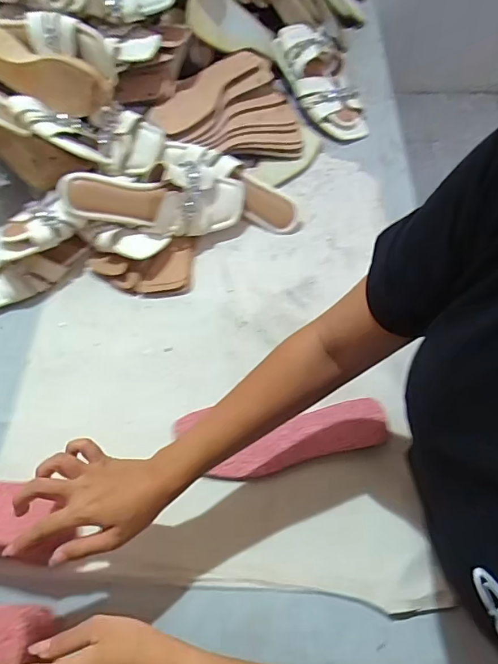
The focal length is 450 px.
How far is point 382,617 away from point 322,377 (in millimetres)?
257

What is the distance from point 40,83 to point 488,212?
2.084 feet

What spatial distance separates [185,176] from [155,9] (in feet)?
0.86

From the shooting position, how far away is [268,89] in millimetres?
775

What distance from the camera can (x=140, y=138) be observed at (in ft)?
2.25

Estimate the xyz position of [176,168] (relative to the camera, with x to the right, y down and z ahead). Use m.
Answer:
(-0.100, -0.226, 0.625)

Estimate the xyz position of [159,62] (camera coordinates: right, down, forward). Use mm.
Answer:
(-137, -413, 694)

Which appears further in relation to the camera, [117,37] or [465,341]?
[117,37]

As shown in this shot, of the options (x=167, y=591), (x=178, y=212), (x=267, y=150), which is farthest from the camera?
(x=267, y=150)

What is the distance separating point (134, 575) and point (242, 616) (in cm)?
12.1

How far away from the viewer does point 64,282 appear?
664 millimetres

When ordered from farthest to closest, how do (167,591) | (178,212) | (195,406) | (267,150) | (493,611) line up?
(267,150) → (178,212) → (195,406) → (167,591) → (493,611)

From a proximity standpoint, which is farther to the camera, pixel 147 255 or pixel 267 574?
pixel 147 255

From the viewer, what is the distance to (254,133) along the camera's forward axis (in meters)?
0.74

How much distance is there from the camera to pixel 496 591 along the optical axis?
227mm

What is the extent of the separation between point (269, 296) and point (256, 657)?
1.384ft

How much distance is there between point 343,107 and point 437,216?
0.58m

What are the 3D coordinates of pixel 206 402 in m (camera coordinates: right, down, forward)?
(-0.054, 0.090, 0.572)

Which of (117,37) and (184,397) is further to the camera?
(117,37)

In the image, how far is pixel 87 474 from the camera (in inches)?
16.31

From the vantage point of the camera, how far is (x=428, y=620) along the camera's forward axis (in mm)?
448

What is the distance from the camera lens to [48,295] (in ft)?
2.15

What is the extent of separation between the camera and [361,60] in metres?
0.85
